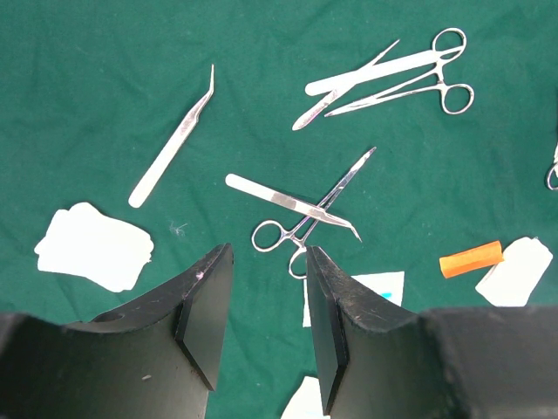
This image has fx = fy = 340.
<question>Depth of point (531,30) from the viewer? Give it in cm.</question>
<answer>~26.7 cm</answer>
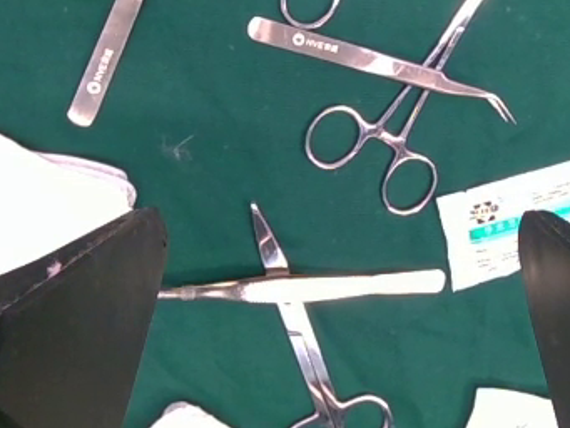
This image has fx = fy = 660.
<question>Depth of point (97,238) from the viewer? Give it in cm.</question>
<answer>~12.8 cm</answer>
